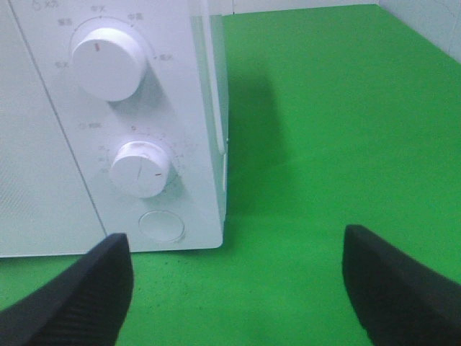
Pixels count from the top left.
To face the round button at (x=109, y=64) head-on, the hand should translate 2.5 inches to the left and 2.0 inches up.
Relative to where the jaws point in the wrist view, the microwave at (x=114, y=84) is 1.6 inches up.
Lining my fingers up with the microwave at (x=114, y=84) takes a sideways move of 2.5 inches to the left.
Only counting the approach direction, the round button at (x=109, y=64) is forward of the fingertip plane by 3.9 inches.
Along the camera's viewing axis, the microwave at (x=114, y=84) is 7.9 inches out.
